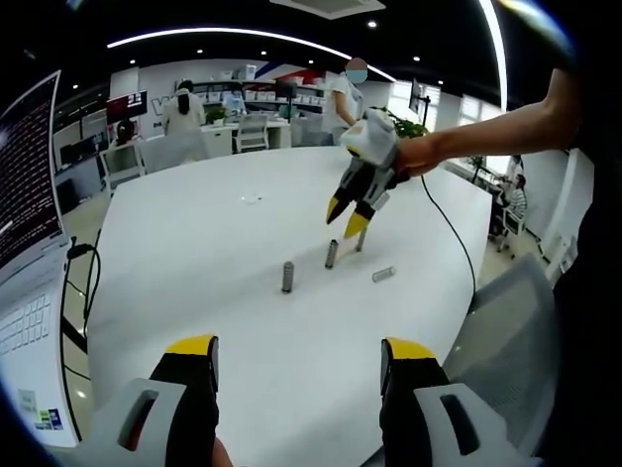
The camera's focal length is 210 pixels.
(1) Next: the point at (249, 284) or the point at (301, 85), which is closer to the camera?
Solution: The point at (249, 284), I think.
(2) Next: the point at (218, 84) or the point at (147, 177), which is closer to the camera?
Solution: The point at (147, 177), I think.
(3) Next: the point at (378, 305) or the point at (266, 133), which is closer to the camera?
Solution: The point at (378, 305), I think.
(4) What depth does the camera see the point at (313, 285) at in centimeters?
Solution: Depth: 33.7 cm.
(5) Q: distance between the point at (378, 305) and the point at (249, 284) in centimeters?
Solution: Somewhere around 21.3 cm.
